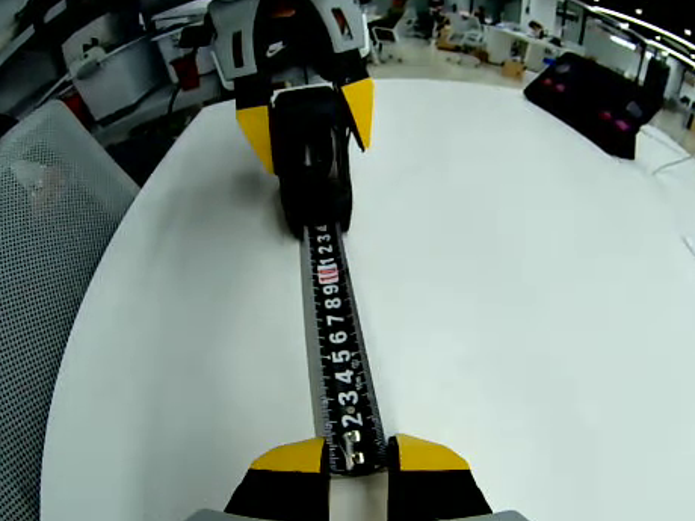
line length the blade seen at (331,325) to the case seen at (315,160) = 9.6 cm
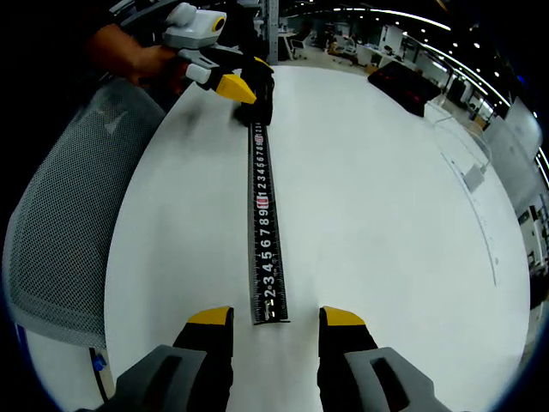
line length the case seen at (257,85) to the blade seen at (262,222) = 19.6 cm
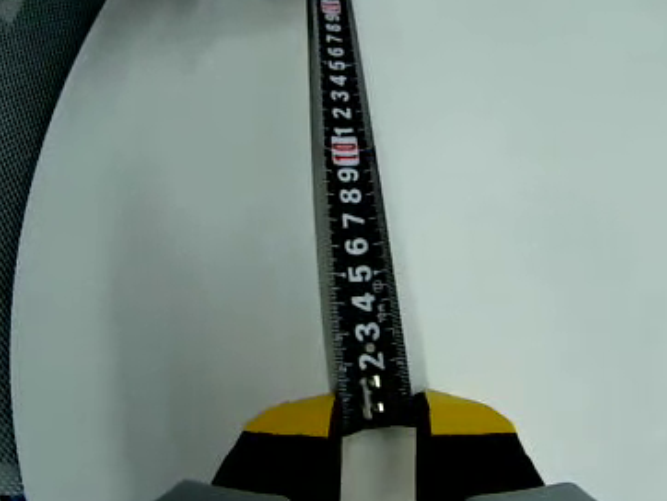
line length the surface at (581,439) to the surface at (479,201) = 10.6 cm
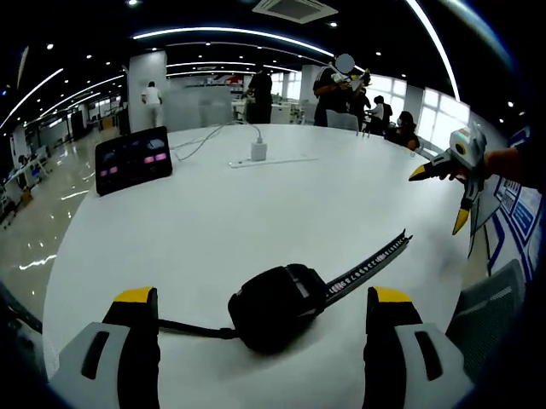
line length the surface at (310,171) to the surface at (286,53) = 563.9 cm
